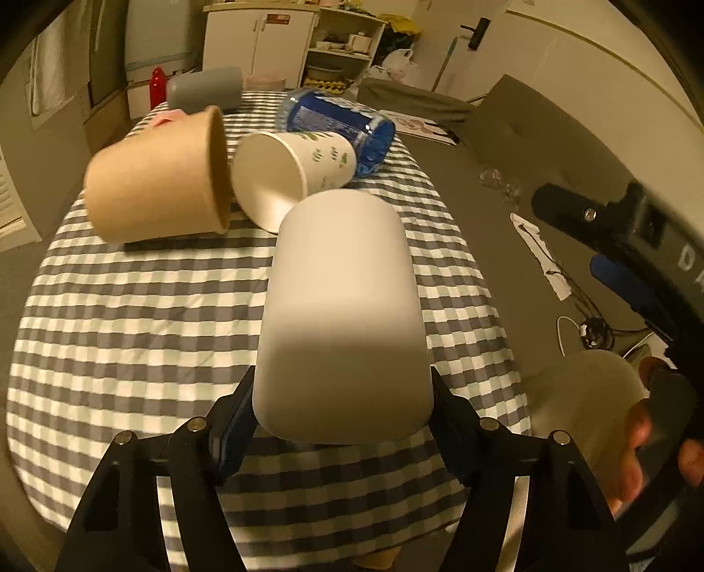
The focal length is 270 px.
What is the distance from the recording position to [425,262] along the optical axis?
20.2 cm

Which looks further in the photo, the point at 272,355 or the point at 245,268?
the point at 245,268

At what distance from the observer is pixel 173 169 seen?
106mm

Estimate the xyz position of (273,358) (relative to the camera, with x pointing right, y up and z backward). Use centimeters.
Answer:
(-2.3, -1.9, -8.7)

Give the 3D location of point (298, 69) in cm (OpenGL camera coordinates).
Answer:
(-29.1, 156.2, -131.4)

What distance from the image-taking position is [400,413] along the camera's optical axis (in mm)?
83

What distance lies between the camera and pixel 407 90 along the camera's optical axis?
0.88 meters

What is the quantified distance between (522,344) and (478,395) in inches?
16.61

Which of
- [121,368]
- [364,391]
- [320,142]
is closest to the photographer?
[364,391]

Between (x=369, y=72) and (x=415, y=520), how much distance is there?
218.5 cm

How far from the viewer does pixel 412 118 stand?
0.94 metres

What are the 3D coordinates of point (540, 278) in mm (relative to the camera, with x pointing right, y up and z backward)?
(542, 61, -596)

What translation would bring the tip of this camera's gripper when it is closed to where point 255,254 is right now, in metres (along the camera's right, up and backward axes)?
(-0.057, 0.066, -0.041)

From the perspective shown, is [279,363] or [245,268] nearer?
[279,363]

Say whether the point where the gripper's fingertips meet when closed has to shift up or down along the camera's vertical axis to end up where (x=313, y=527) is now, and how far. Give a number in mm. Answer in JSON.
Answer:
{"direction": "down", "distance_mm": 72}

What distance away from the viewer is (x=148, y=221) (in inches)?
4.73

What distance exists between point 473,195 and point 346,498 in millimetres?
836

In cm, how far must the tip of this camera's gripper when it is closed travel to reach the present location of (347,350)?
5.1

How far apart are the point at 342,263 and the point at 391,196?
6.85 inches

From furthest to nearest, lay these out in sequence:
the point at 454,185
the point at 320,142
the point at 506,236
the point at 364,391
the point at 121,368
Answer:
the point at 454,185 → the point at 506,236 → the point at 320,142 → the point at 121,368 → the point at 364,391

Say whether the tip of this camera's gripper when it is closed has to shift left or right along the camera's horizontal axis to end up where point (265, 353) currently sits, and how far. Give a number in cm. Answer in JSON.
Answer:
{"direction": "left", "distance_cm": 2.6}

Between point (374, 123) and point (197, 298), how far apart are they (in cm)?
19.1

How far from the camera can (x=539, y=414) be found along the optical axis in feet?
0.49

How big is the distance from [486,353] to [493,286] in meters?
0.43

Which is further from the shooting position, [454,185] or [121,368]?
[454,185]

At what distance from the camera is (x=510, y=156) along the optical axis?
77.4 centimetres

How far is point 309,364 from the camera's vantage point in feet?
0.27
